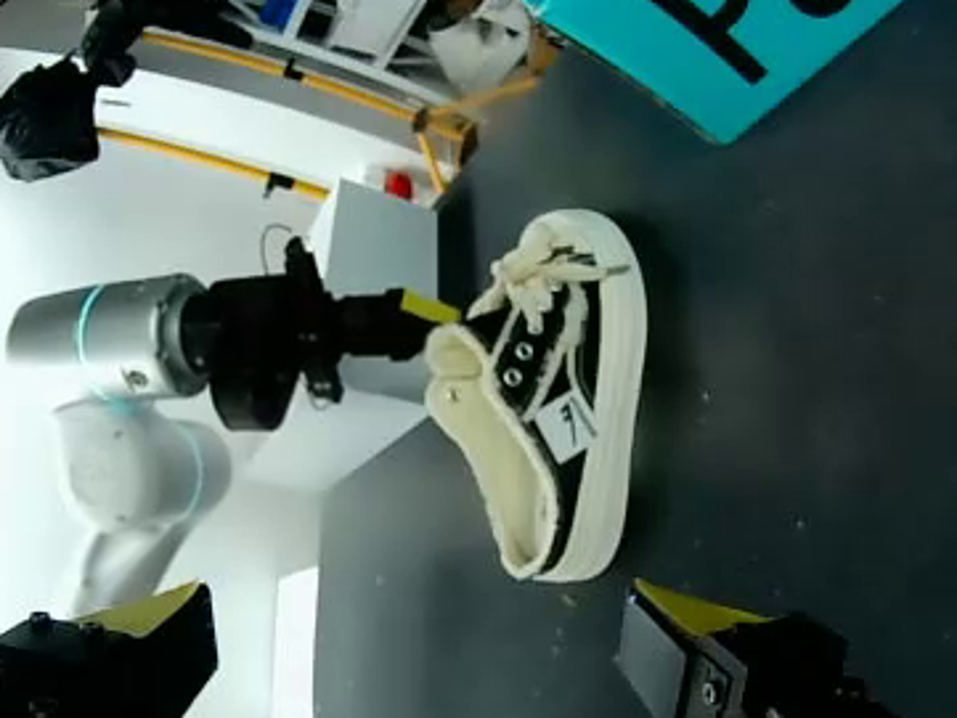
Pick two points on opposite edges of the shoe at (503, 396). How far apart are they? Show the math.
Physical span: about 13.6 cm
Edge pixels: (428, 396), (637, 396)
Span in the image = 637 - 428 = 209 px
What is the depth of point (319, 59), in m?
2.167
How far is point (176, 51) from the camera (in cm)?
191.7
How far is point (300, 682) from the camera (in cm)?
129.0
